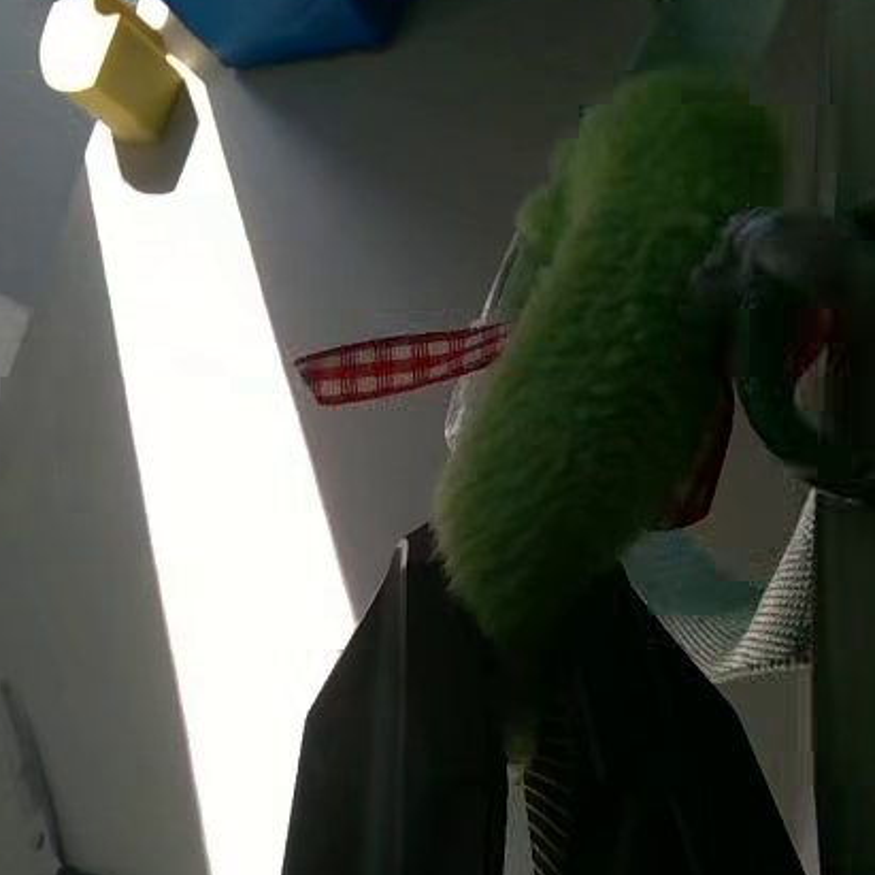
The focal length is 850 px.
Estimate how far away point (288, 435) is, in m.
0.34
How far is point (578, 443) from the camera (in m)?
0.07
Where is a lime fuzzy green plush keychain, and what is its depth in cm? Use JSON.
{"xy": [586, 426], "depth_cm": 6.6}
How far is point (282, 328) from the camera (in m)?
0.37
